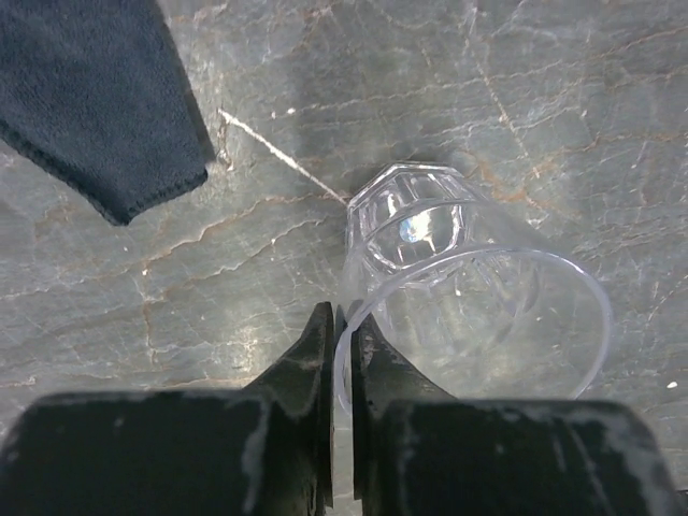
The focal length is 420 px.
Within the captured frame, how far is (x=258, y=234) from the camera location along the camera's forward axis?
19.5cm

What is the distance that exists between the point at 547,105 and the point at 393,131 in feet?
0.219

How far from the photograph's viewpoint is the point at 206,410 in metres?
0.034

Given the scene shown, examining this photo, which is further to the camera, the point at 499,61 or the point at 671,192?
the point at 671,192

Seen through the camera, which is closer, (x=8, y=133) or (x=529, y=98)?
(x=8, y=133)

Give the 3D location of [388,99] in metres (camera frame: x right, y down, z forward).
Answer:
(0.015, -0.063, 0.168)

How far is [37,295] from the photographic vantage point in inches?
7.82

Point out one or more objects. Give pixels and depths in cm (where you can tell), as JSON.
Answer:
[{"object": "dark blue cloth", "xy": [97, 97], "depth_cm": 14.4}, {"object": "clear ribbed cup", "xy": [462, 269]}]

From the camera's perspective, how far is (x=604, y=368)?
27.5 centimetres

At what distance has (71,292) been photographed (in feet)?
0.656

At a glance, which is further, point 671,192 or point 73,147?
point 671,192

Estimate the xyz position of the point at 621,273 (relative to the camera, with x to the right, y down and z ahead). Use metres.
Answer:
(0.152, 0.009, 0.233)

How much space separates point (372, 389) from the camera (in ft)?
0.257

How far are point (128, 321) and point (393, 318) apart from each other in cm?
13.7

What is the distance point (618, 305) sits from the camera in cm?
24.6

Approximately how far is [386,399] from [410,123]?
0.430 feet

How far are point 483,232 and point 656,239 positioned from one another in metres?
0.110

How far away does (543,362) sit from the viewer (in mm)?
267
